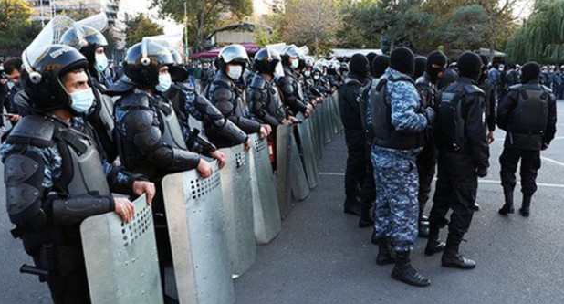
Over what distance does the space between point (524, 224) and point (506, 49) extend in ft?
111

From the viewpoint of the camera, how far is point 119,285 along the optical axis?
2007mm

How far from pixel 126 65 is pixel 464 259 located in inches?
126

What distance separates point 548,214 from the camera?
5.36 meters

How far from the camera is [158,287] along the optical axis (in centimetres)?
238

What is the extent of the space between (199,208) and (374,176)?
208 centimetres

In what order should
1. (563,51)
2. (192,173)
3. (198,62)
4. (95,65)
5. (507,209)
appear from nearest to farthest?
(192,173)
(95,65)
(507,209)
(563,51)
(198,62)

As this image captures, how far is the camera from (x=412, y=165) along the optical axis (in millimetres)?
3617

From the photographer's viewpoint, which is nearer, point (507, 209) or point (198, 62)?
point (507, 209)

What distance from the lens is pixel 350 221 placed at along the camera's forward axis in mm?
5190

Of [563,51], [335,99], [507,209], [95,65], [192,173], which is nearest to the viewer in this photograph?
[192,173]

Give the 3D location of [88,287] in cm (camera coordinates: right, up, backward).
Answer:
(-91, -63, -214)

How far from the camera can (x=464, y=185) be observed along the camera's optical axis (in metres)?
3.80

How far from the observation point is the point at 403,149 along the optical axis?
140 inches

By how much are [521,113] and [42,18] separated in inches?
2534

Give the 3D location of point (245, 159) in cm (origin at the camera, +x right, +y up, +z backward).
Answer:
(-30, -6, -376)

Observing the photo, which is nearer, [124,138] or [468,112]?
[124,138]

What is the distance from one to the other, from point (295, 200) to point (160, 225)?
2.87 meters

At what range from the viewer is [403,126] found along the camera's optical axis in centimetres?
337

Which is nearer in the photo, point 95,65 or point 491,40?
point 95,65

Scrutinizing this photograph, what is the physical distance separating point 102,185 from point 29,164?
0.40 meters

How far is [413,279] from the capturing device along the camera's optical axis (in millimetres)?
3640

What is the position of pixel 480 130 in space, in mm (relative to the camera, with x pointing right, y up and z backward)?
(1592, 176, -3653)
